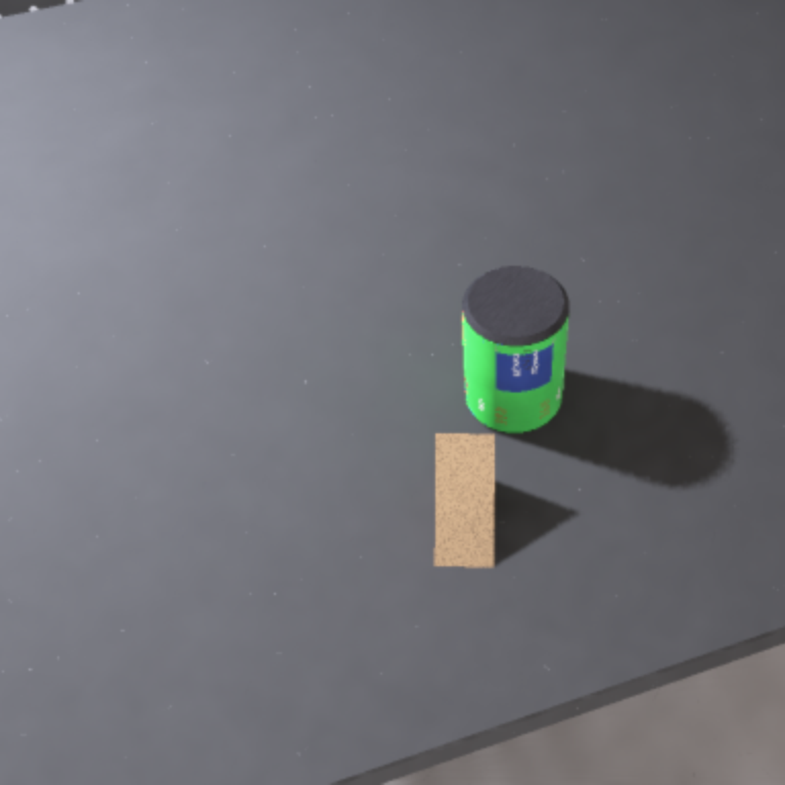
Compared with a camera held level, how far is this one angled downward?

52 degrees

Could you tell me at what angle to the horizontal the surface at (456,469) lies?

40 degrees

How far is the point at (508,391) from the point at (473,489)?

76 millimetres

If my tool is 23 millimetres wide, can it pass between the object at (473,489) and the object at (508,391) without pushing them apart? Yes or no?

yes

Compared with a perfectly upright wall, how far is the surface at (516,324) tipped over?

90 degrees

